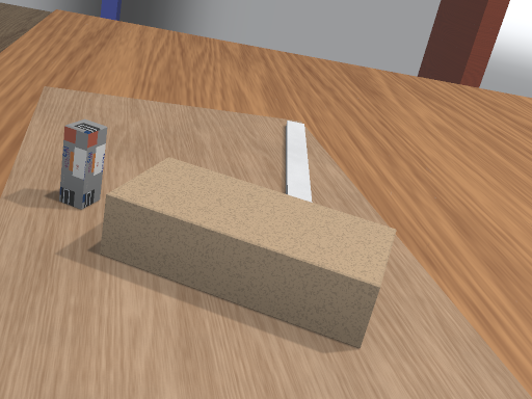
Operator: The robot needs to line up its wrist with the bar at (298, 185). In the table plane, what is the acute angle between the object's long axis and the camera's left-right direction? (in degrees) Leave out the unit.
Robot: 88
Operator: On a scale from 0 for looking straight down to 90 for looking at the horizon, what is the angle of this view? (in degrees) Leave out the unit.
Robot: 67
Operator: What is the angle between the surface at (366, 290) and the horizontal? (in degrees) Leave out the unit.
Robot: 90
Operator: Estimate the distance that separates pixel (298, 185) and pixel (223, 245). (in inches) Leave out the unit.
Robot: 7
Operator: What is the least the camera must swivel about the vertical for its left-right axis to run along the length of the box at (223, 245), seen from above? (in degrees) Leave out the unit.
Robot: 18
